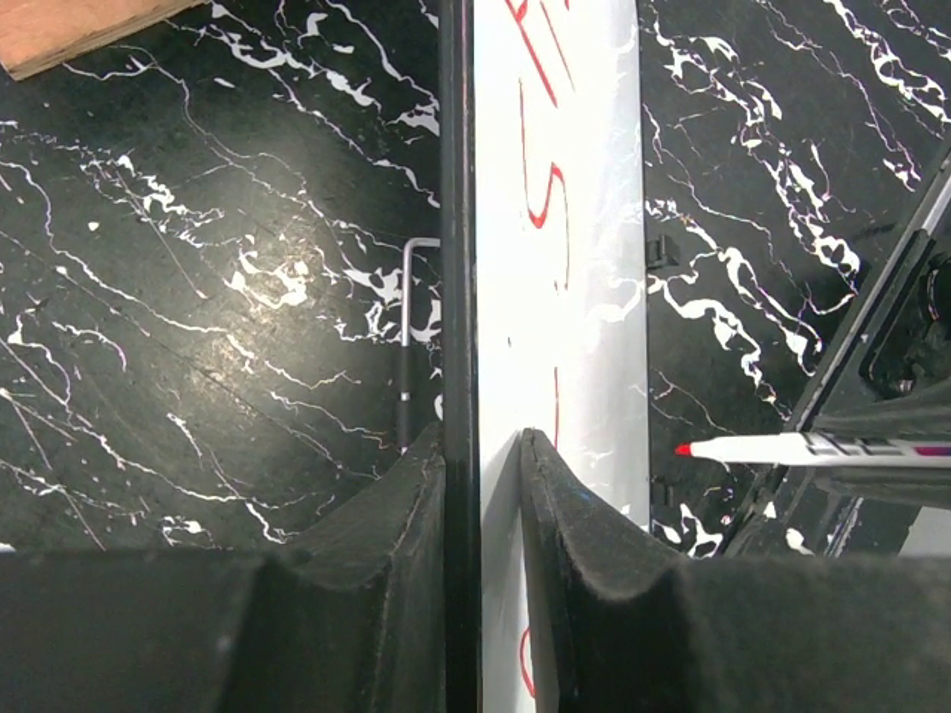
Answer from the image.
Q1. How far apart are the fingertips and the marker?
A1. About 99 mm.

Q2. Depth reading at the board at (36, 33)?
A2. About 304 mm.

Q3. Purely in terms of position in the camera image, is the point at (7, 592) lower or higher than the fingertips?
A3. Lower.

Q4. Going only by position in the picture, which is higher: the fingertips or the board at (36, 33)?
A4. The board at (36, 33).

